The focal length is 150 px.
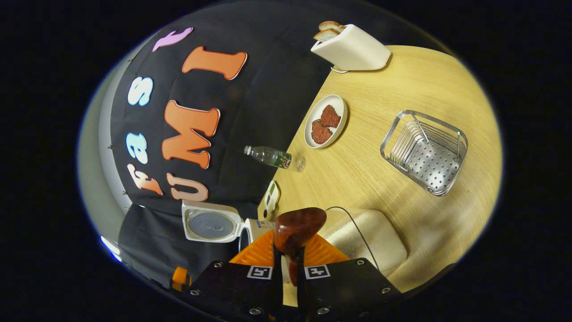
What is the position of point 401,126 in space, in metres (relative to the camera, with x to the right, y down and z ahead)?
(0.218, -0.080, 0.197)

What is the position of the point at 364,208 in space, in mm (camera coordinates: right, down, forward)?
(155, 101, 243)

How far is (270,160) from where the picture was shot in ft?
1.558

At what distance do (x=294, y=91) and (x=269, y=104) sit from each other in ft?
0.443

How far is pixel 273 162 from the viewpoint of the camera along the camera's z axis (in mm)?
479

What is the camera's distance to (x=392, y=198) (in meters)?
0.193

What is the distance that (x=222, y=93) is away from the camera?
511mm

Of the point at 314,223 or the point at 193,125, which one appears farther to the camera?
the point at 193,125

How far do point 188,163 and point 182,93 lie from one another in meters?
0.443

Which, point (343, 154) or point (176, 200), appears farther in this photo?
point (176, 200)

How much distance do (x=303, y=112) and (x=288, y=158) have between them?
1.015 ft

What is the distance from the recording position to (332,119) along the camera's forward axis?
0.398 m

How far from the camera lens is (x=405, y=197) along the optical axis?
0.169 meters

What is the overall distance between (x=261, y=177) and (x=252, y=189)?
0.424 ft

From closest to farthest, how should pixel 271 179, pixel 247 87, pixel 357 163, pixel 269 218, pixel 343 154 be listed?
pixel 357 163 < pixel 343 154 < pixel 247 87 < pixel 269 218 < pixel 271 179

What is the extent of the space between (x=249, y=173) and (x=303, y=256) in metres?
0.763

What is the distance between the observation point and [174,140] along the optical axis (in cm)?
57.3

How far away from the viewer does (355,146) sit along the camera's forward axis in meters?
0.317

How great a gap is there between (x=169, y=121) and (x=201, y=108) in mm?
206

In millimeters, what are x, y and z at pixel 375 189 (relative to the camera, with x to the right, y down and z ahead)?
(170, 56, 234)

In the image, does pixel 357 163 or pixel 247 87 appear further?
pixel 247 87

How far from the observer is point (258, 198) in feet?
3.160

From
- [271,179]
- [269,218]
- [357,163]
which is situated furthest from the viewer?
[271,179]
